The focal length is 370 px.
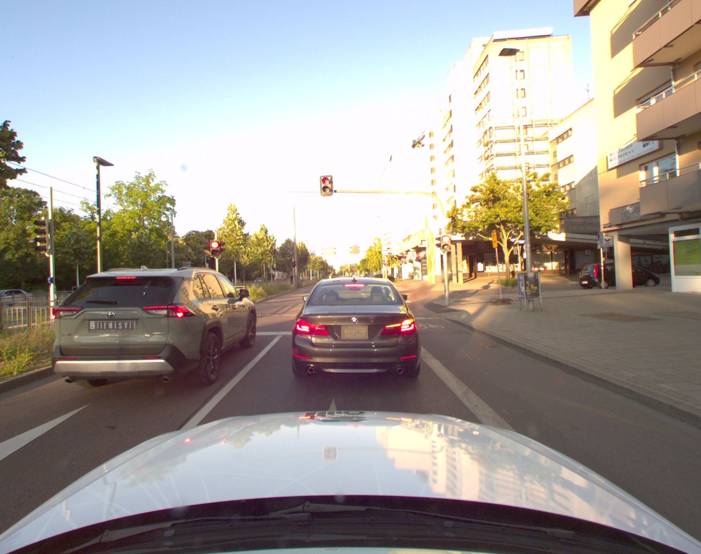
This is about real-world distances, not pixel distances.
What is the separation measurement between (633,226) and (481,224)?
15.7m

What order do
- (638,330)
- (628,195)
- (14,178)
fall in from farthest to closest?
(628,195)
(638,330)
(14,178)

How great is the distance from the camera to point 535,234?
35.3 meters

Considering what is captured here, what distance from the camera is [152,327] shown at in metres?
4.26

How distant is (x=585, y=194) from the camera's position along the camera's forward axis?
4814 centimetres

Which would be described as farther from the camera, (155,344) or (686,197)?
(686,197)

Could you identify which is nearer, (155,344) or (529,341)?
(155,344)

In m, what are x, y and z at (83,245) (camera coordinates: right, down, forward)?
(-19.75, -2.27, 25.93)

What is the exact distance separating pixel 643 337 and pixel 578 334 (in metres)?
1.02

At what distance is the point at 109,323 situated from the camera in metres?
4.29

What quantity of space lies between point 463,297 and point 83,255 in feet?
88.2

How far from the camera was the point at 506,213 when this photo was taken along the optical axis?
30679 mm

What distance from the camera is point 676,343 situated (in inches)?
261

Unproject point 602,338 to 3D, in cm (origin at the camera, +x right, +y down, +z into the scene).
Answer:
(474, 115, 732)

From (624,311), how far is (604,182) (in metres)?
10.7

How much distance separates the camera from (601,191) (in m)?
18.9

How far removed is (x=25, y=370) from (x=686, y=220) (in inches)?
786

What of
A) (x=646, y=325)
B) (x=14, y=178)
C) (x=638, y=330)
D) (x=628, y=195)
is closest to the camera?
(x=14, y=178)

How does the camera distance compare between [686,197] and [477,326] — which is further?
[686,197]

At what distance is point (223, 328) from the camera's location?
5.60 m

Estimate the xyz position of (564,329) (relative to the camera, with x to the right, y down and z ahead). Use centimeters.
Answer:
(471, 115, 848)

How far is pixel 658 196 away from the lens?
44.7 ft

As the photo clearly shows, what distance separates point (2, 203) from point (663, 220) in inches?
838
